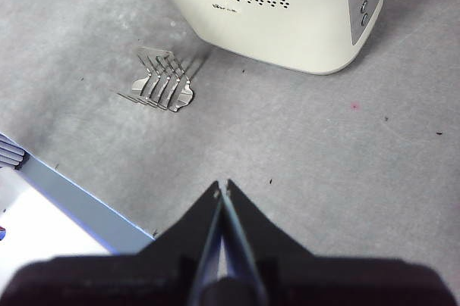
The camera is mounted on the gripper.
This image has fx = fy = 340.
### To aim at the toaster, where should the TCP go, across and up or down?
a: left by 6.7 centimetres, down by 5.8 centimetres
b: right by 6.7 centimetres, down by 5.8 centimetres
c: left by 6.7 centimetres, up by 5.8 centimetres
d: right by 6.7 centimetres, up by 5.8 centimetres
d

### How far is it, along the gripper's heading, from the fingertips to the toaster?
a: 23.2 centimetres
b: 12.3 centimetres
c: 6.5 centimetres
a

